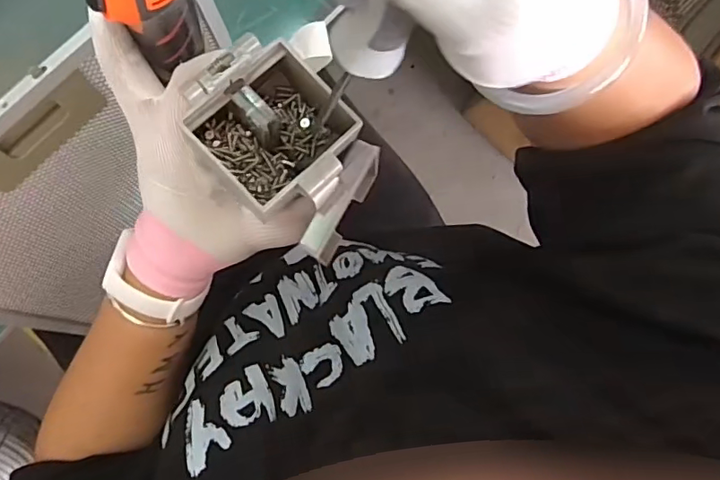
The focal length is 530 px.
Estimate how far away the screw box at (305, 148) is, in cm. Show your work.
Opposite edges: (190, 88), (341, 241)
True size ≈ 10.1 cm
Size in the image = √((341 - 190)² + (241 - 88)²) = 215 px
Distance = focal length · true size / size in the image = 530 · 10.1 / 215 = 24.9 cm
